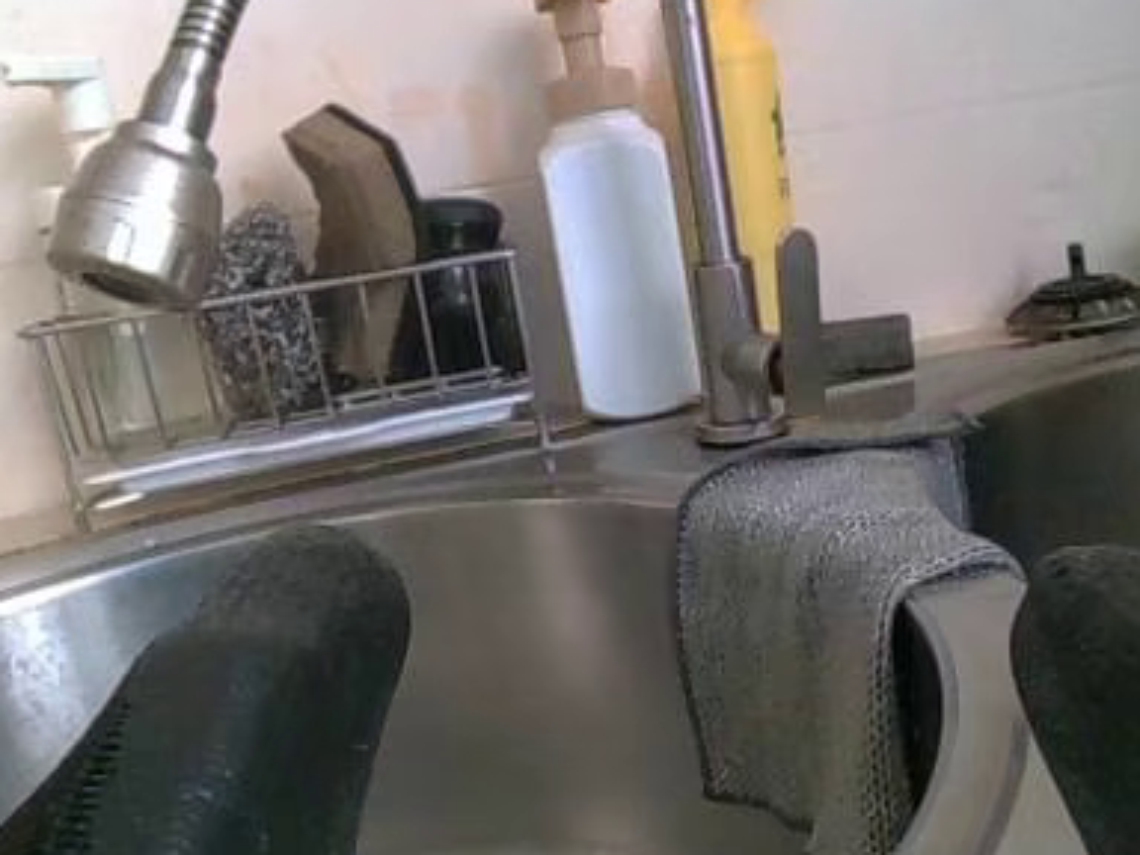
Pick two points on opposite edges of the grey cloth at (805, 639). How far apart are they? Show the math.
Physical size ≈ 14.7 cm
Endpoints: (738, 801), (894, 426)
Apparent size = √((894 - 738)² + (801 - 426)²) = 406 px
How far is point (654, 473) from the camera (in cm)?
47.2
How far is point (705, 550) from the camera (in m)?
0.415
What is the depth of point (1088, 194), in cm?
64.9
